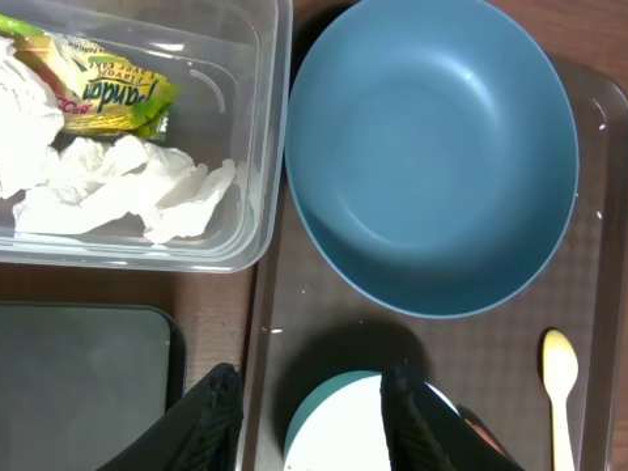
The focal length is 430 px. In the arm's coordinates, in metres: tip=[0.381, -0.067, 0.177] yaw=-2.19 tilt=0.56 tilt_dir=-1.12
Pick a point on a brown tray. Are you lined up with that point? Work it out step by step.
Brown tray: at (325, 334)
Spot straight below the gripper: (223, 297)
Error right in the image ~ 0.067 m
Error up in the image ~ -0.026 m
Image right, in the arm's axes = (cos(yaw), sin(yaw)) = (cos(-2.19), sin(-2.19)) = (-0.580, -0.814)
Image up, in the arm's axes = (-sin(yaw), cos(yaw)) = (0.814, -0.580)
Move = error right * image right + error up * image up = 0.067 * (-0.580, -0.814) + (-0.026) * (0.814, -0.580) = (-0.060, -0.039) m
Target = tip + move = (0.381, -0.067) + (-0.060, -0.039) = (0.321, -0.106) m
Length of the move = sqrt((-0.060)**2 + (-0.039)**2) = 0.072 m
Lined up (within 0.02 m)? 0.072 >= 0.02, so no
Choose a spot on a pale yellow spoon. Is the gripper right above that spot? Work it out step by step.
Pale yellow spoon: at (560, 366)
Spot straight below the gripper: (223, 297)
Error right in the image ~ 0.263 m
Error up in the image ~ -0.061 m
Image right, in the arm's axes = (cos(yaw), sin(yaw)) = (cos(-2.19), sin(-2.19)) = (-0.580, -0.814)
Image up, in the arm's axes = (-sin(yaw), cos(yaw)) = (0.814, -0.580)
Move = error right * image right + error up * image up = 0.263 * (-0.580, -0.814) + (-0.061) * (0.814, -0.580) = (-0.202, -0.179) m
Target = tip + move = (0.381, -0.067) + (-0.202, -0.179) = (0.179, -0.246) m
Length of the move = sqrt((-0.202)**2 + (-0.179)**2) = 0.270 m
Lined up (within 0.02 m)? 0.270 >= 0.02, so no
